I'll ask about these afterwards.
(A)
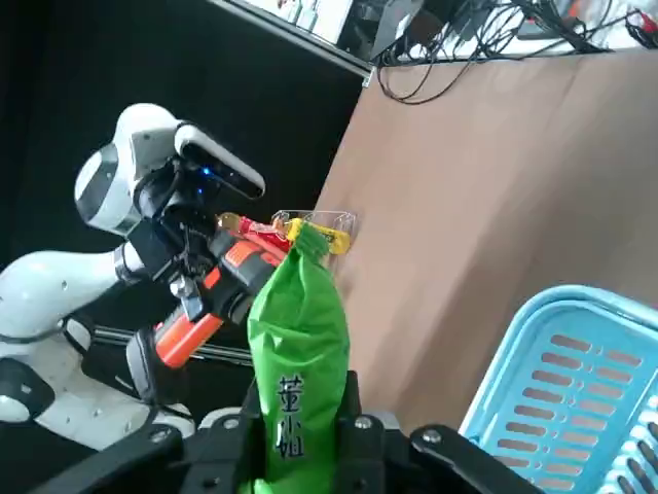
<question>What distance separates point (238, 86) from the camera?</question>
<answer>About 48.3 inches from the camera.</answer>
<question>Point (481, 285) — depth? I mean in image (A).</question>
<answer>Roughly 25.8 inches.</answer>
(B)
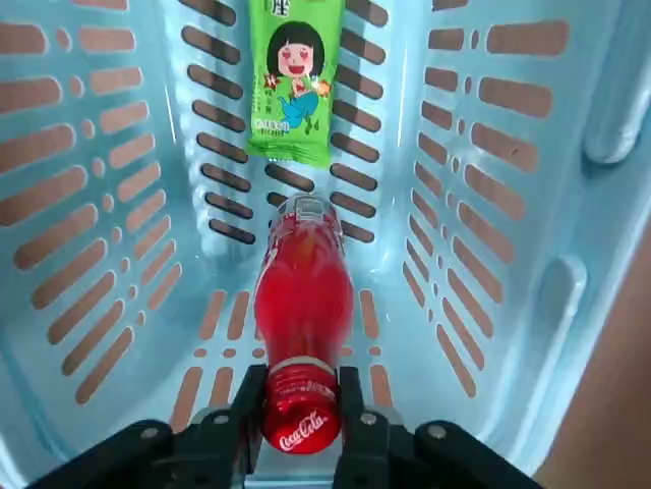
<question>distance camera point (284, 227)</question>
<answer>I'd estimate 9.1 inches.</answer>
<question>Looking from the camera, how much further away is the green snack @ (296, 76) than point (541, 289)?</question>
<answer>By about 3.3 inches.</answer>
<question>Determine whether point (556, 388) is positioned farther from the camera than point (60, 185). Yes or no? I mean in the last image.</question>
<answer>no</answer>
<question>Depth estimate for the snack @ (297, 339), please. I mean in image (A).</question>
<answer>It's about 4.7 inches away.</answer>
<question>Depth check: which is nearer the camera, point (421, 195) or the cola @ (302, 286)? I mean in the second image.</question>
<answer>The cola @ (302, 286) is the nearer one.</answer>
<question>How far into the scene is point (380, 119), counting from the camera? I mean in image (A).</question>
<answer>45.5 inches from the camera.</answer>
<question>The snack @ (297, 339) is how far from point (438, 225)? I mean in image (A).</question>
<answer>Roughly 28.2 inches in a straight line.</answer>
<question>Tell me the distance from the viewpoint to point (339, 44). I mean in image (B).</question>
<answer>Maybe 9.8 inches.</answer>
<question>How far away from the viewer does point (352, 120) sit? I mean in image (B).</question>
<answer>The depth is 10.7 inches.</answer>
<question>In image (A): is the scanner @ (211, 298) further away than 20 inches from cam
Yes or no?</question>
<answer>no</answer>
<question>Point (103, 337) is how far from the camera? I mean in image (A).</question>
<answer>Estimated at 55.4 inches.</answer>
